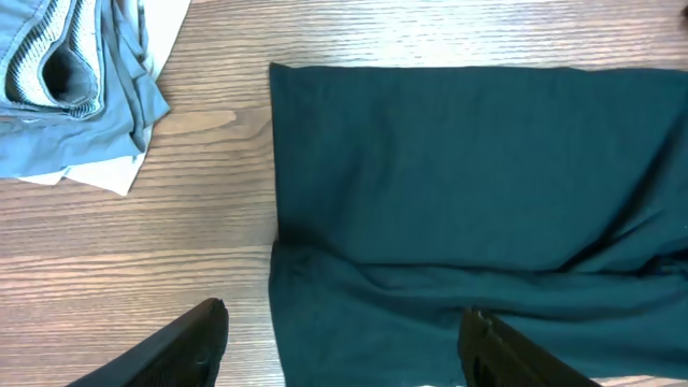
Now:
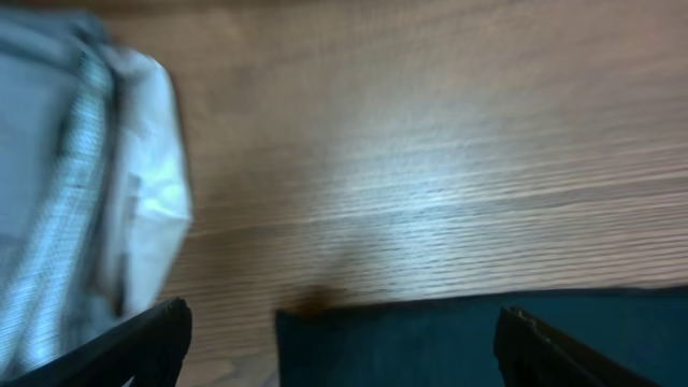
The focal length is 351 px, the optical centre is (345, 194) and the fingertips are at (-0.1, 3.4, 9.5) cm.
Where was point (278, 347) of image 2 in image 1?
[271, 97]
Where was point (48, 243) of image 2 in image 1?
out of view
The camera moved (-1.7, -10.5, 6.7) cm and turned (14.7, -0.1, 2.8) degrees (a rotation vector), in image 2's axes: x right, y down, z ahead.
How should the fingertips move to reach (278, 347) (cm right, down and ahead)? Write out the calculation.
In image 1: (271, 97)
Lens distortion: small
Without the rotation = (271, 97) rotated by (-14.7, 0.1, -2.8) degrees = (272, 193)
Parallax in y = 193 - 347 = -154 px
Pixels from centre = 193 - 194 = -1 px
Depth = (focal length * move down - pixels from centre * move ahead) / parallax = (351 * (-10.5) - (-1) * 6.7) / (-154) = (-3685.5 - (-6.7)) / (-154) = -3678.8 / (-154) = 23.9 cm
Right of the camera = (x - centre x) * depth / focal length = (278 - 345) * 23.9 / 351 = -4.6 cm
Down from the camera = (y - centre y) * depth / focal length = (347 - 194) * 23.9 / 351 = 10.4 cm
From the fingertips = (right, down, depth) - fingertips = (-4.6, 10.4, 23.9) - (-0.1, 3.4, 9.5) = (-4.5, 7.0, 14.4) cm
Between the fingers? no
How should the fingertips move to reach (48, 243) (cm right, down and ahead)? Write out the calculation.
In image 1: out of view, so can't triangulate
Estimated depth ≈ 16.1 cm
Right of the camera ≈ -13.8 cm
Down from the camera ≈ 2.3 cm
From the fingertips = (right, down, depth) - fingertips = (-13.8, 2.3, 16.1) - (-0.1, 3.4, 9.5) = (-13.7, -1.1, 6.6) cm
Between the fingers? no
